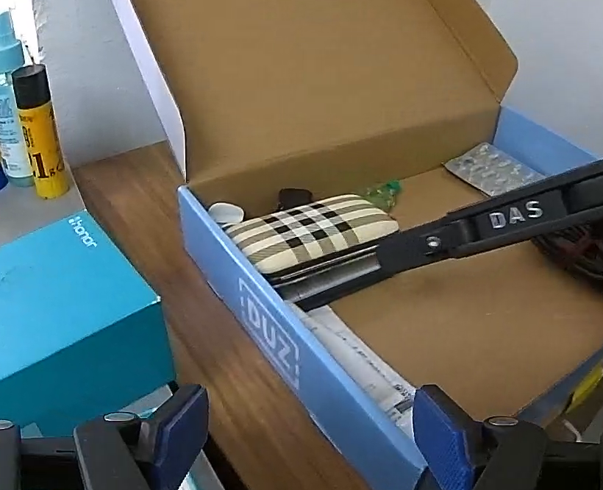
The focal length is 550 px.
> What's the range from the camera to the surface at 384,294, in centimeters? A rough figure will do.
I'd estimate 36 cm.
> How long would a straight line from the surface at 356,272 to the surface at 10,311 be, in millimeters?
I get 209 mm.
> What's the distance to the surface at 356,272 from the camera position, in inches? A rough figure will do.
About 14 in from the camera.
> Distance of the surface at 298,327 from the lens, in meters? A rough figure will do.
0.26 m from the camera.
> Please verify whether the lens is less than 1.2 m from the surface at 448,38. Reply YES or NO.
YES
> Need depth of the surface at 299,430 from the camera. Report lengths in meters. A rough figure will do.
The surface at 299,430 sits about 0.27 m away.
